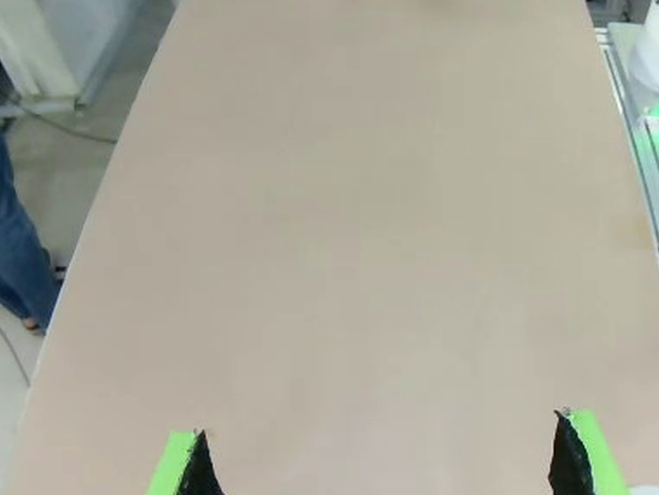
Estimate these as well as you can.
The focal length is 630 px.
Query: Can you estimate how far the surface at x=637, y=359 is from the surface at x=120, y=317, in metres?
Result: 0.489
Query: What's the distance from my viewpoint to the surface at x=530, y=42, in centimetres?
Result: 77.3
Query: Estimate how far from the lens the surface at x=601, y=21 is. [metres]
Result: 2.052
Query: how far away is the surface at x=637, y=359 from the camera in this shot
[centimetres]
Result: 51.2
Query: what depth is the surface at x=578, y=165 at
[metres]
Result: 0.645
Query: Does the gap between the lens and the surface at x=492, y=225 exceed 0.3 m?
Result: Yes
